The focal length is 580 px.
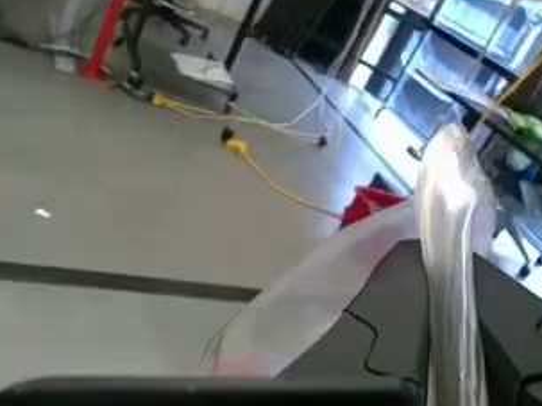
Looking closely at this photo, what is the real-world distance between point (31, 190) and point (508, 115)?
187.5 cm

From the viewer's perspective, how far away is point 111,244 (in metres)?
1.876

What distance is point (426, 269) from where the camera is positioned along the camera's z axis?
0.087 m

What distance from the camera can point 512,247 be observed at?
340.2cm

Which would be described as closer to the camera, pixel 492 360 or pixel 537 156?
pixel 492 360

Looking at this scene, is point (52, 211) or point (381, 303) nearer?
point (381, 303)

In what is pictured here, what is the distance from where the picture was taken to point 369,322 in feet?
0.232

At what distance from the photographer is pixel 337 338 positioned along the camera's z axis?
0.068 meters

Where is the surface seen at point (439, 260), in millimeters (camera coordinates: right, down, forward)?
(26, 9, 89)

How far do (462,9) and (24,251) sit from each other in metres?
3.394

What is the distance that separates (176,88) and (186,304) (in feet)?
5.766

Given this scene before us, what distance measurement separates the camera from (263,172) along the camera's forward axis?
2873mm

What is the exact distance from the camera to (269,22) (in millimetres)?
3531

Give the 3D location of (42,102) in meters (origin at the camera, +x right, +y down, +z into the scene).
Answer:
(-0.913, -0.410, 2.486)

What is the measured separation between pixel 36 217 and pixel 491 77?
10.215 feet

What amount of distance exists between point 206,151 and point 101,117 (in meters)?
0.483

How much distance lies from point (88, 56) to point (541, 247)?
2.795 metres

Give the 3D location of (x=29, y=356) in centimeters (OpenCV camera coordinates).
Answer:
(-52.0, 33.5, 138.6)

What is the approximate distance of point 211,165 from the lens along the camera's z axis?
2.694m

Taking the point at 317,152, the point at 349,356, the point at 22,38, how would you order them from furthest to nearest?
the point at 317,152 → the point at 22,38 → the point at 349,356

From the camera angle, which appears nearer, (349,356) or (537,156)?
(349,356)

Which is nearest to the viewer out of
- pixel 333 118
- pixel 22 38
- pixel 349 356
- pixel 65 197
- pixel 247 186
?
pixel 349 356

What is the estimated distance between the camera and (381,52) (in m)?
4.623
